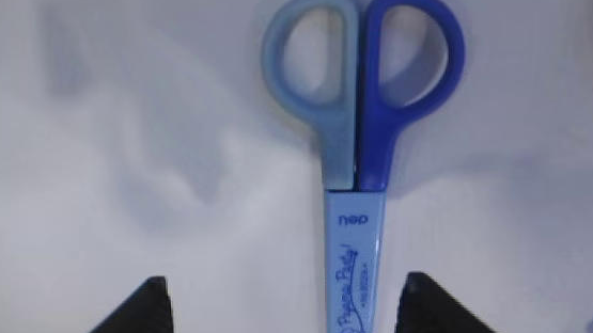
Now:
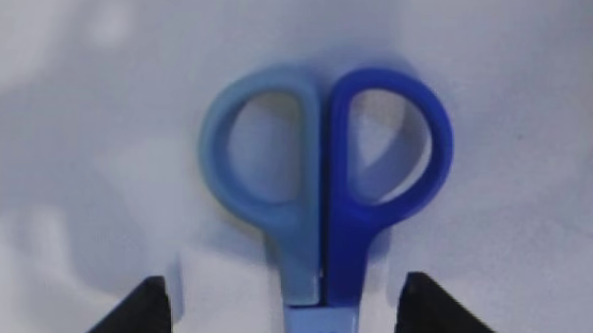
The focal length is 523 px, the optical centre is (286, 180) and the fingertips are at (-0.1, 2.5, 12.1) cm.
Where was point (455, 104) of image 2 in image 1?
[469, 23]
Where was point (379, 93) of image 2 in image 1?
[407, 10]
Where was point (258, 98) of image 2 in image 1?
[310, 13]
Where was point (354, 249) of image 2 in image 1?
[382, 144]
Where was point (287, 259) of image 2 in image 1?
[328, 149]
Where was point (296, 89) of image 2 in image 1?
[340, 5]
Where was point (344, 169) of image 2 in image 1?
[376, 75]
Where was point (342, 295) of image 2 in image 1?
[372, 182]
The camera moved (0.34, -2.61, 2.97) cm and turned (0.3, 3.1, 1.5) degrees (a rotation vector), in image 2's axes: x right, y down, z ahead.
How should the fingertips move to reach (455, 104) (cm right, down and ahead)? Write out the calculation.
Match in image 1: (469, 23)
Lens distortion: small
With the camera's turn undone = (469, 23) rotated by (-0.3, -3.1, -1.5) degrees = (434, 24)
Shift in y = 24 - 104 = -80 px
Pixels from centre = 24 - 180 = -156 px
Depth = (focal length * move down - pixels from centre * move ahead) / shift = (523 * (-2.61) - (-156) * 2.97) / (-80) = (-1365.03 - (-463.32)) / (-80) = -901.71 / (-80) = 11.3 cm
Right of the camera = (x - centre x) * depth / focal length = (455 - 286) * 11.3 / 523 = 3.7 cm
Down from the camera = (y - centre y) * depth / focal length = (104 - 180) * 11.3 / 523 = -1.6 cm
Offset = (right, down, depth) - fingertips = (3.7, -1.6, 11.3) - (-0.1, 2.5, 12.1) = (3.8, -4.1, -0.8) cm
Between the fingers? no
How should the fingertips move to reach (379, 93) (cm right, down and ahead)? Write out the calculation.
Match in image 1: (407, 10)
Lens distortion: small
With the camera's turn undone = (407, 10) rotated by (-0.3, -3.1, -1.5) degrees = (373, 12)
Shift in y = 12 - 93 = -81 px
Pixels from centre = 12 - 180 = -168 px
Depth = (focal length * move down - pixels from centre * move ahead) / shift = (523 * (-2.61) - (-168) * 2.97) / (-81) = (-1365.03 - (-498.96)) / (-81) = -866.07 / (-81) = 10.7 cm
Right of the camera = (x - centre x) * depth / focal length = (379 - 286) * 10.7 / 523 = 1.9 cm
Down from the camera = (y - centre y) * depth / focal length = (93 - 180) * 10.7 / 523 = -1.8 cm
Offset = (right, down, depth) - fingertips = (1.9, -1.8, 10.7) - (-0.1, 2.5, 12.1) = (2.0, -4.3, -1.4) cm
Between the fingers? no
